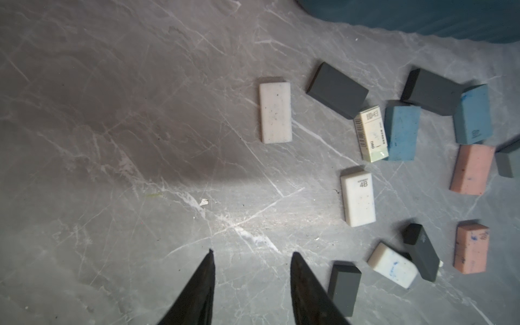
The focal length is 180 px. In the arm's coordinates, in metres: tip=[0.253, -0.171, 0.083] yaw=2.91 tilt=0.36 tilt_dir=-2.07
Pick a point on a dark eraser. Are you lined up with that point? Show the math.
Dark eraser: at (343, 286)
Where the gripper would land: (246, 209)
Error right in the image ≈ 0.092 m
Error up in the image ≈ -0.072 m
Image right, in the arm's axes = (cos(yaw), sin(yaw)) = (cos(2.91), sin(2.91)) = (-0.973, 0.230)
Image up, in the arm's axes = (-sin(yaw), cos(yaw)) = (-0.230, -0.973)
Move = error right * image right + error up * image up = 0.092 * (-0.973, 0.230) + (-0.072) * (-0.230, -0.973) = (-0.073, 0.091) m
Goal = tip + move = (0.253, -0.171) + (-0.073, 0.091) = (0.180, -0.080) m
Distance to move = sqrt((-0.073)^2 + 0.091^2) = 0.117 m
Lined up (within 0.02 m)? 0.117 >= 0.02, so no
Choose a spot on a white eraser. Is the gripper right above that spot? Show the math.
White eraser: at (275, 112)
Where the gripper would land: (246, 209)
Error right in the image ≈ 0.022 m
Error up in the image ≈ 0.079 m
Image right, in the arm's axes = (cos(yaw), sin(yaw)) = (cos(2.91), sin(2.91)) = (-0.973, 0.230)
Image up, in the arm's axes = (-sin(yaw), cos(yaw)) = (-0.230, -0.973)
Move = error right * image right + error up * image up = 0.022 * (-0.973, 0.230) + 0.079 * (-0.230, -0.973) = (-0.040, -0.072) m
Goal = tip + move = (0.253, -0.171) + (-0.040, -0.072) = (0.213, -0.243) m
Distance to move = sqrt((-0.040)^2 + (-0.072)^2) = 0.082 m
Lined up (within 0.02 m)? 0.082 >= 0.02, so no
